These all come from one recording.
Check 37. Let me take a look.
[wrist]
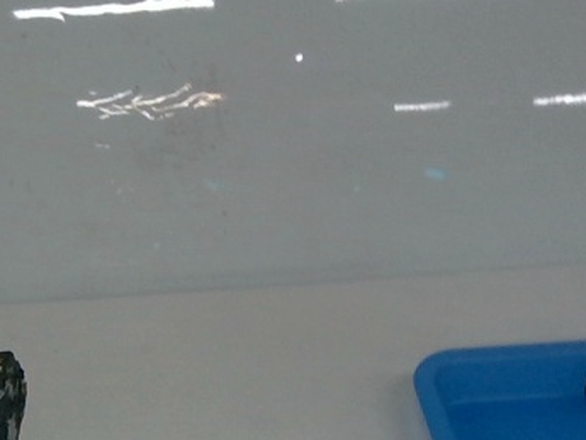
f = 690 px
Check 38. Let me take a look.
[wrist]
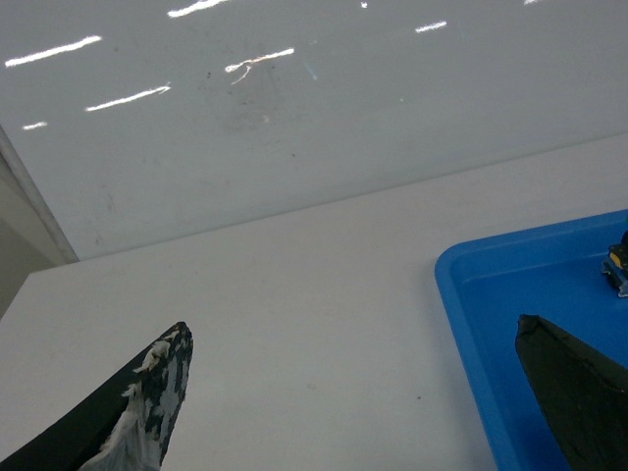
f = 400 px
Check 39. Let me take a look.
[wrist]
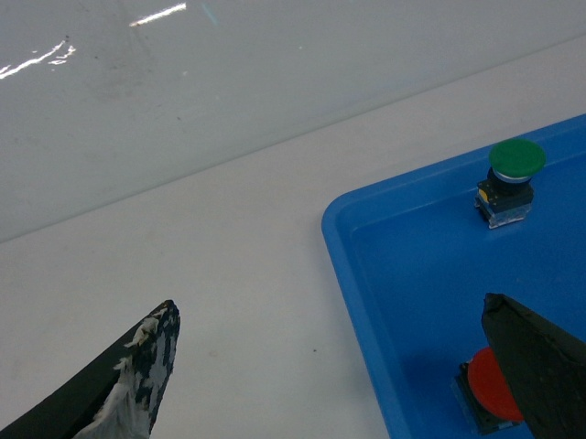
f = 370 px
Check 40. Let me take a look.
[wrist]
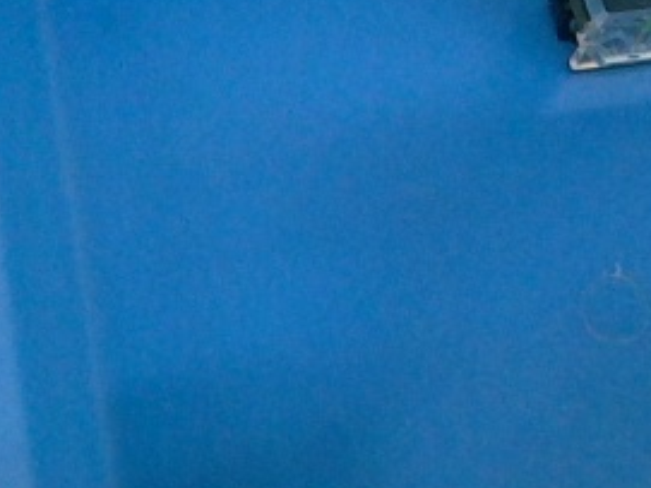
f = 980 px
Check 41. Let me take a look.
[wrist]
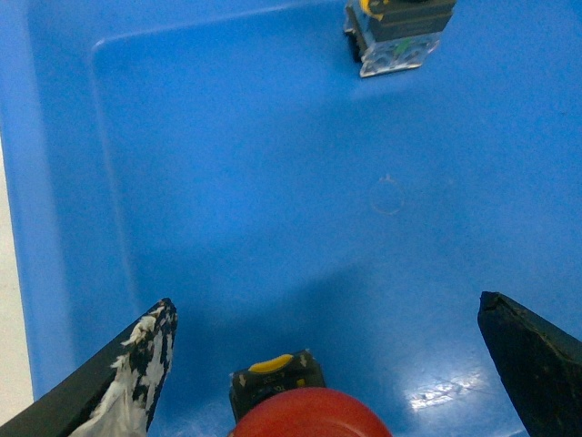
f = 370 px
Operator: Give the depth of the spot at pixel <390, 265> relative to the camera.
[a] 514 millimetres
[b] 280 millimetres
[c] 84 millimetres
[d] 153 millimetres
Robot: d
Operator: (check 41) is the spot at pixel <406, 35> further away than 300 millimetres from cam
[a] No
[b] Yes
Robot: a
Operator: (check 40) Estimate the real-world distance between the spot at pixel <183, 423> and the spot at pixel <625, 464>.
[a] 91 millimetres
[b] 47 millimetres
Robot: a
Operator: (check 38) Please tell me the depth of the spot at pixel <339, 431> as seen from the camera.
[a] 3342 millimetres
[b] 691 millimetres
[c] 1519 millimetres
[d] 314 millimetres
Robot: d
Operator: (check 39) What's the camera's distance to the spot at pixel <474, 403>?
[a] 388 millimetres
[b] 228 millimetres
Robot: b
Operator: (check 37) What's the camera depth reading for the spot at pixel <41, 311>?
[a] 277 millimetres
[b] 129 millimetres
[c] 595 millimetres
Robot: c
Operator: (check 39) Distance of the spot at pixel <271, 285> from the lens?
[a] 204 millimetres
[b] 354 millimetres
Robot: b
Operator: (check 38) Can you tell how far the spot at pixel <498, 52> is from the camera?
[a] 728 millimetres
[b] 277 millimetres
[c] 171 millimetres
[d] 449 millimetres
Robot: d
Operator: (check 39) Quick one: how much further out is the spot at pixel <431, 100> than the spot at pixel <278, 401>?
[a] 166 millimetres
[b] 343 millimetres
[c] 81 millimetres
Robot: a
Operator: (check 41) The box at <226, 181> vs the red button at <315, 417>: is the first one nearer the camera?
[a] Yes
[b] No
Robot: b
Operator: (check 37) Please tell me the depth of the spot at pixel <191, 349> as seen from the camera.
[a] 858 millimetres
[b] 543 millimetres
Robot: b
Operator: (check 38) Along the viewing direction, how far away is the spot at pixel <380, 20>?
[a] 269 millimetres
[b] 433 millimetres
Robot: b
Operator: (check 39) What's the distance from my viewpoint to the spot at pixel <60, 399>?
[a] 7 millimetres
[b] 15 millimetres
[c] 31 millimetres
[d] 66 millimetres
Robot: d
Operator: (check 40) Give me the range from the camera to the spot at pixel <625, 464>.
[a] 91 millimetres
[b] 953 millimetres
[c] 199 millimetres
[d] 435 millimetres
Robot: c
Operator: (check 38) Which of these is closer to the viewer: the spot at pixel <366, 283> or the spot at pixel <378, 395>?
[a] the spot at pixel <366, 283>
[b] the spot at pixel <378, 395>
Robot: b
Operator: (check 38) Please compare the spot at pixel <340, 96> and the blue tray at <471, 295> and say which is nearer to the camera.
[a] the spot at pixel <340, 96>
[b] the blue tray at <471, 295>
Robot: b
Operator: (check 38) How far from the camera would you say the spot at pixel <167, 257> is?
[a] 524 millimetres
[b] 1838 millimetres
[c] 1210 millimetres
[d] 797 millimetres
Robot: a
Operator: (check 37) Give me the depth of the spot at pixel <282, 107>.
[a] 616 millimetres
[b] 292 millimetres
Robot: a
